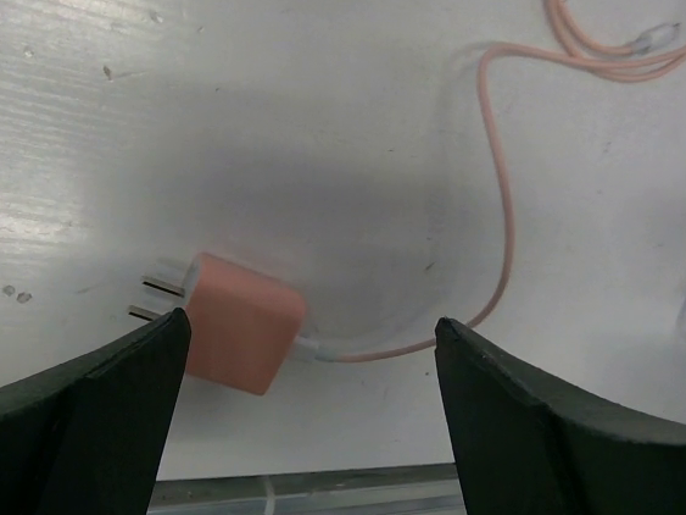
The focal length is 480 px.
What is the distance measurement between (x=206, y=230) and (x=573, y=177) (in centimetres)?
17.5

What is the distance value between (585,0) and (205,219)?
0.614 ft

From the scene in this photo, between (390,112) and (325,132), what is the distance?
2.8 cm

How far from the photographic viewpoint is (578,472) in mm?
65

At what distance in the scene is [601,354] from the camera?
279mm

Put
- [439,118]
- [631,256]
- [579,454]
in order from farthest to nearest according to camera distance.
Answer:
[631,256]
[439,118]
[579,454]

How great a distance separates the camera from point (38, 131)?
154 mm

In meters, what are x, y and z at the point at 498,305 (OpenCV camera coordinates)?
(0.079, 0.024, 0.242)

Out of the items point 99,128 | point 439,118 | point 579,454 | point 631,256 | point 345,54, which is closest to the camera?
point 579,454

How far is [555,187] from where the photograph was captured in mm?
233

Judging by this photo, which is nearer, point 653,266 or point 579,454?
point 579,454

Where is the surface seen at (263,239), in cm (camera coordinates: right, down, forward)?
(-3.2, -0.7, 19.1)

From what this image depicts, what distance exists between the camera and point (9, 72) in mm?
147

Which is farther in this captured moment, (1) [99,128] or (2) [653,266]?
(2) [653,266]

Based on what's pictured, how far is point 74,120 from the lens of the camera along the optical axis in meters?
0.156

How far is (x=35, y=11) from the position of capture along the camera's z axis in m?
0.145

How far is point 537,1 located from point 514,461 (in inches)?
7.56

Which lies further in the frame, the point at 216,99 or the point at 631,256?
the point at 631,256

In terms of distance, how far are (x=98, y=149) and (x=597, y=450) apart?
0.166m

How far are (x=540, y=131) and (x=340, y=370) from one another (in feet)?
0.470

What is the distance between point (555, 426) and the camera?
7.3 cm

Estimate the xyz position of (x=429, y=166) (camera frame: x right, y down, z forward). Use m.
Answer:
(0.037, -0.039, 0.207)

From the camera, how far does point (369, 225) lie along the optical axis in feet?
0.672
